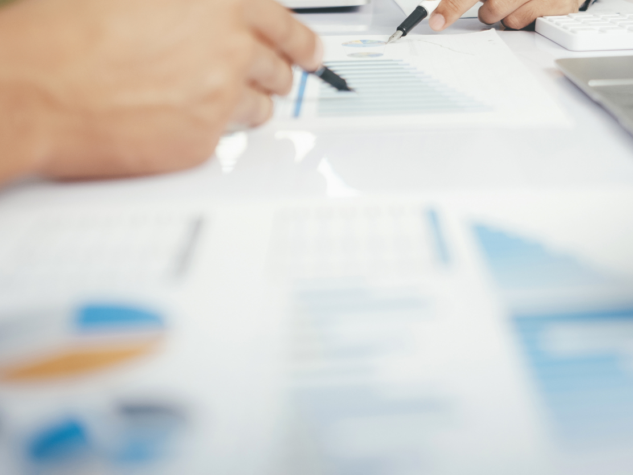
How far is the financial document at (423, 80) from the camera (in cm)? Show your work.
Opposite edges: (273, 112), (563, 110)
Physical size ≈ 18.3 cm
Apparent size = √((563 − 273)² + (112 − 110)²) = 290 px
Focal length ≈ 1060 px
Depth = focal length × physical size / apparent size = 1060 × 18.3 / 290 = 66.9 cm
